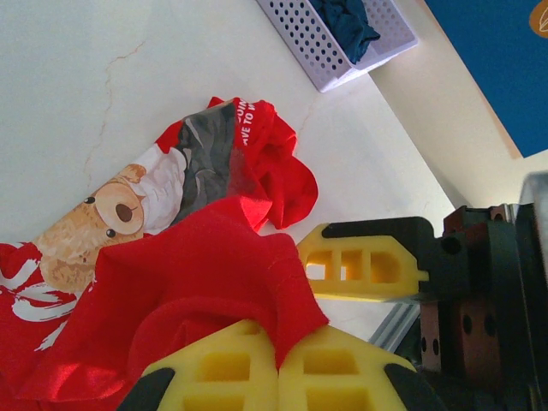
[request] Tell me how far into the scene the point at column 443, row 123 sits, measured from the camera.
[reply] 68.0 centimetres
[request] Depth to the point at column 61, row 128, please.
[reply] 34.0 centimetres
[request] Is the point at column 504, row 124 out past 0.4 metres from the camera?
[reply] yep
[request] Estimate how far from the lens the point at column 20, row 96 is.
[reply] 33.0 centimetres
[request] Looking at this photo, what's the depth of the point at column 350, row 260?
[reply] 12.8 centimetres
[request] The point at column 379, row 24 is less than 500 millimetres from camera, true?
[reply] nope
